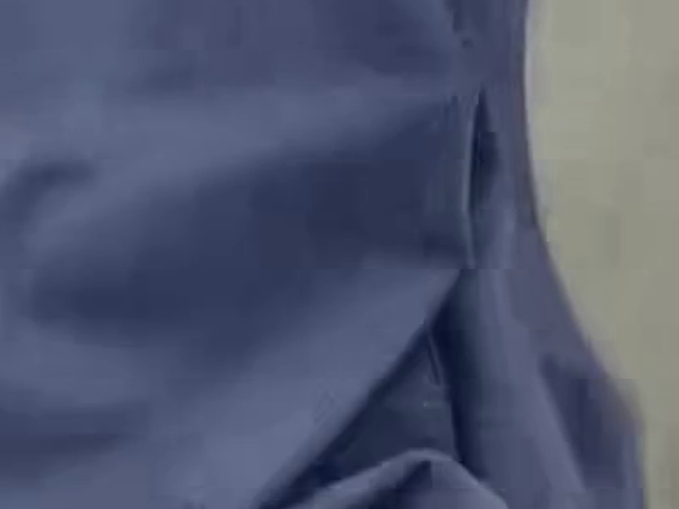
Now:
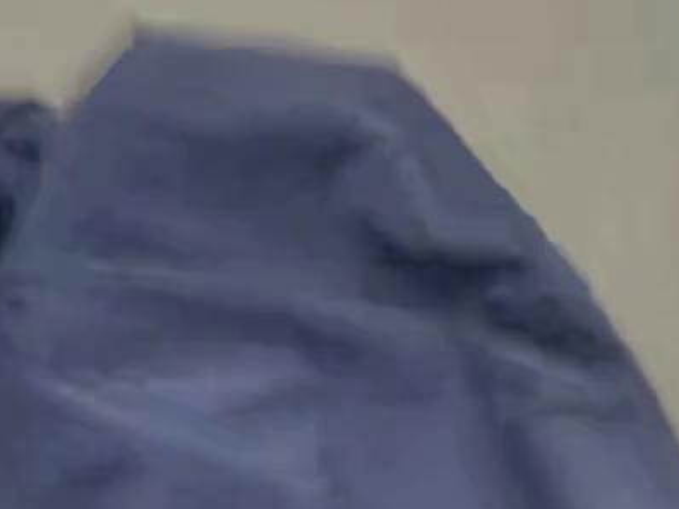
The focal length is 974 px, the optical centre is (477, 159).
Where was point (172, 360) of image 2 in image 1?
out of view
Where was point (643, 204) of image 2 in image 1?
out of view
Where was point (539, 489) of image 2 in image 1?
out of view
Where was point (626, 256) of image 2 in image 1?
out of view
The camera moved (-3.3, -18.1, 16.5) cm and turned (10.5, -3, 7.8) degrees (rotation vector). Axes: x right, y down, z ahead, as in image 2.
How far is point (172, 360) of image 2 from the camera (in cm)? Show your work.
In image 1: out of view, so can't triangulate
Depth ≈ 20.6 cm
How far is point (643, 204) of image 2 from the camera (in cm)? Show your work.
In image 1: out of view, so can't triangulate
Depth ≈ 28.2 cm
